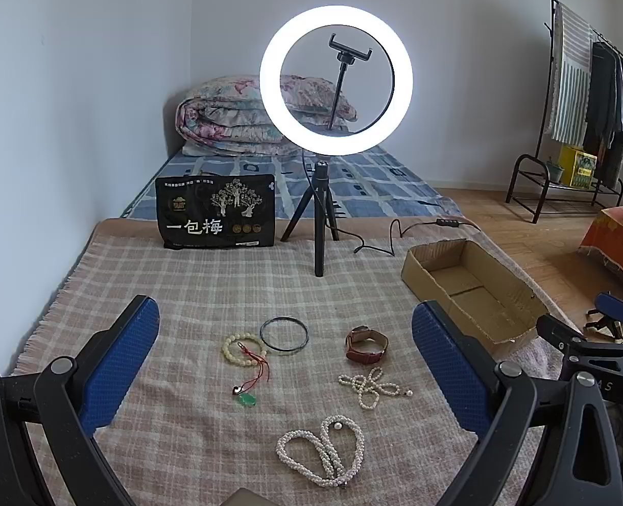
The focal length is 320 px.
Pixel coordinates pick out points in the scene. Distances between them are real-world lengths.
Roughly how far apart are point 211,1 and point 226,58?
0.352m

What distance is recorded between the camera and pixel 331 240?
682 mm

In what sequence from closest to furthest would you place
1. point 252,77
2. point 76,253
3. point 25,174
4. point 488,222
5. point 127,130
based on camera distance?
point 25,174 < point 76,253 < point 127,130 < point 252,77 < point 488,222

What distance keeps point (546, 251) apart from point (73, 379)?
187.3 centimetres

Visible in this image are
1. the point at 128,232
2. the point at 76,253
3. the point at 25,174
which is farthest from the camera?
the point at 128,232

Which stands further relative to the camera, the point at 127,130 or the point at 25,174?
the point at 127,130

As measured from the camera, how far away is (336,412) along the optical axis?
343 millimetres

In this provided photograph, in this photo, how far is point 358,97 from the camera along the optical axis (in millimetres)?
1628

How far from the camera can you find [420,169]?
1.935 metres

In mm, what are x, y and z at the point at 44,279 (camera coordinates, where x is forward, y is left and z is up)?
(393, 450, -64)

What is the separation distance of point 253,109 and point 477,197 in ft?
5.282

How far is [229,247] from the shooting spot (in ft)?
2.026

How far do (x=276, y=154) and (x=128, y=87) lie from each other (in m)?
0.682

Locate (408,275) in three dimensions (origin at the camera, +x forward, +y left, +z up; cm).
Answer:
(55.4, -17.6, -4.3)

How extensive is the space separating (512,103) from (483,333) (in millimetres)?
2150

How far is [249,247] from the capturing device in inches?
24.77

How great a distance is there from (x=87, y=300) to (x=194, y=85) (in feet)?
4.684

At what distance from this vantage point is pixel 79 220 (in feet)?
1.687

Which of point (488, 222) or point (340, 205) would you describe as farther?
point (488, 222)

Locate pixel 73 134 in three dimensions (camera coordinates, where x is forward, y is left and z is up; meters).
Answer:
(0.451, 0.464, 0.218)

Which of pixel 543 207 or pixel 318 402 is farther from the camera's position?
pixel 543 207

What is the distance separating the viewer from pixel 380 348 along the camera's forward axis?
1.431 ft

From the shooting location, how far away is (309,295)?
0.525 metres
